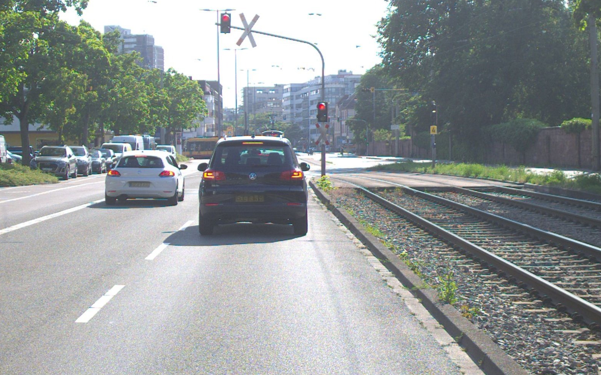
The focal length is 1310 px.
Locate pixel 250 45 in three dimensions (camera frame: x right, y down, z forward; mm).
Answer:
(-1857, -5219, 48295)

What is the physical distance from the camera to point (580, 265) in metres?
16.8

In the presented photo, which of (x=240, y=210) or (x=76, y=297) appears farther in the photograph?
(x=240, y=210)

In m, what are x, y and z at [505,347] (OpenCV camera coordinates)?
(1.50, 1.16, 9.64)

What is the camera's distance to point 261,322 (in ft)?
35.5

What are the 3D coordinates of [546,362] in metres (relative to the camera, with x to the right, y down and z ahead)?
(1.68, 1.19, 9.00)

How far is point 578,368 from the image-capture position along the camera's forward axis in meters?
8.67

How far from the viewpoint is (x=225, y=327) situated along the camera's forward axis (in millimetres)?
10530

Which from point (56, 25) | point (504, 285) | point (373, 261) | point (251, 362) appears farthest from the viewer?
point (56, 25)

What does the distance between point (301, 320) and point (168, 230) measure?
11558mm

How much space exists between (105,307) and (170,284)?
2.04 m

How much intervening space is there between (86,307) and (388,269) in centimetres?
501

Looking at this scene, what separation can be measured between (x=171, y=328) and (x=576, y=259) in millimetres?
8577

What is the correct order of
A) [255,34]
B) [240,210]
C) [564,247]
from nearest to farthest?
[564,247] → [240,210] → [255,34]

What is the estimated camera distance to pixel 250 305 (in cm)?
1203

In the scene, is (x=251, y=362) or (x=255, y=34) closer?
(x=251, y=362)

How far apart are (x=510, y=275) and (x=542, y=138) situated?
5757cm

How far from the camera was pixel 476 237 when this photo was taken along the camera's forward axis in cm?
2157

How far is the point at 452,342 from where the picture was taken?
9.96 metres

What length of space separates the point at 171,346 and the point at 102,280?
4.75 m

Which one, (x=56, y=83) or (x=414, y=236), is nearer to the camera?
(x=414, y=236)

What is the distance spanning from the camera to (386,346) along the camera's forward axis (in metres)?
9.68

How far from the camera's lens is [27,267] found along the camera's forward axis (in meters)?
15.8
